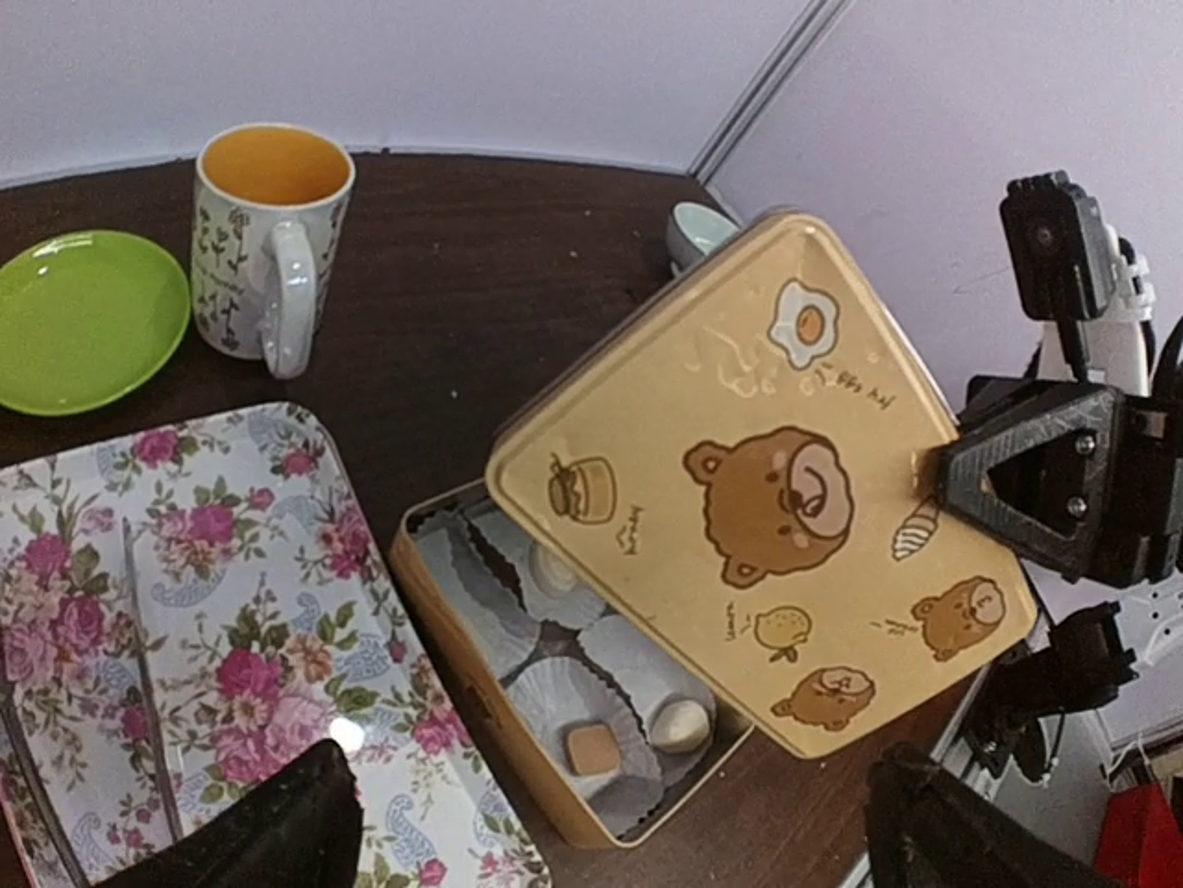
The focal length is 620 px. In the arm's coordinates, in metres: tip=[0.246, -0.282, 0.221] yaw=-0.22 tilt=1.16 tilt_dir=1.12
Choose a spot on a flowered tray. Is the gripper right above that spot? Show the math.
Flowered tray: at (281, 639)
Spot straight below the gripper: (397, 832)
Offset right in the image ≈ -0.070 m
Offset up in the image ≈ 0.079 m
Image right, in the arm's axes = (cos(yaw), sin(yaw)) = (cos(-0.22), sin(-0.22)) = (0.976, -0.218)
Image up, in the arm's axes = (-sin(yaw), cos(yaw)) = (0.218, 0.976)
Move = offset right * image right + offset up * image up = -0.070 * (0.976, -0.218) + 0.079 * (0.218, 0.976) = (-0.051, 0.092) m
New position = tip + move = (0.246, -0.282) + (-0.051, 0.092) = (0.195, -0.190) m
Distance to move = sqrt((-0.051)^2 + 0.092^2) = 0.105 m
Lined up (within 0.02 m)? 0.105 >= 0.02, so no
